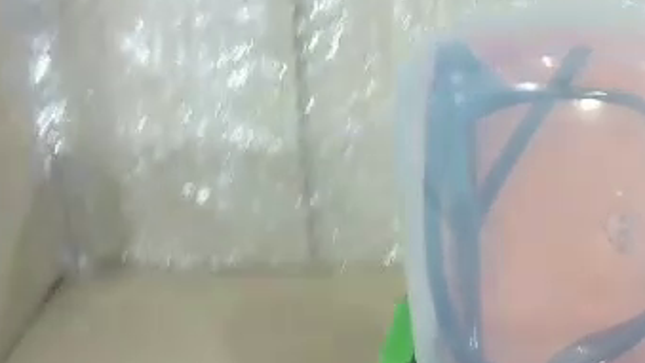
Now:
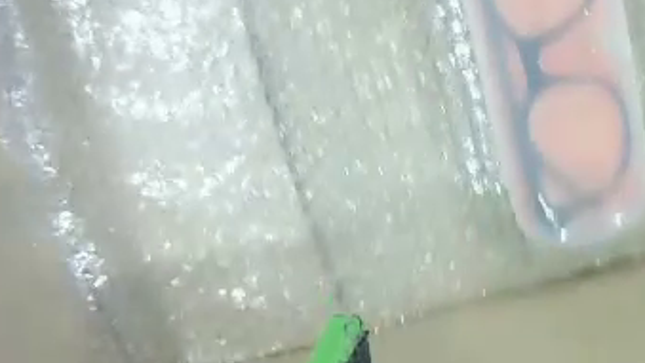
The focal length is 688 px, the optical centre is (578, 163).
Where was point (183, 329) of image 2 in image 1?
[137, 217]
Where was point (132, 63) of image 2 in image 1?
out of view
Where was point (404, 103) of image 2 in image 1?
[439, 32]
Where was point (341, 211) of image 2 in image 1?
[340, 130]
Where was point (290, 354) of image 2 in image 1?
[245, 269]
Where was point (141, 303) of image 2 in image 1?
[100, 178]
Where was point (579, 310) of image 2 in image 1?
hidden
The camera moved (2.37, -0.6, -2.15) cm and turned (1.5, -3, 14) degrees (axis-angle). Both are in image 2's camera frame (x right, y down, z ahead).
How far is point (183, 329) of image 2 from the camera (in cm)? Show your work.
In image 1: (137, 217)
Lens distortion: too large to triangulate
Depth by eye ≈ 29.0 cm
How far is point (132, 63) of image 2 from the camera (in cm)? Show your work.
In image 1: out of view, so can't triangulate
Depth by eye ≈ 24.9 cm
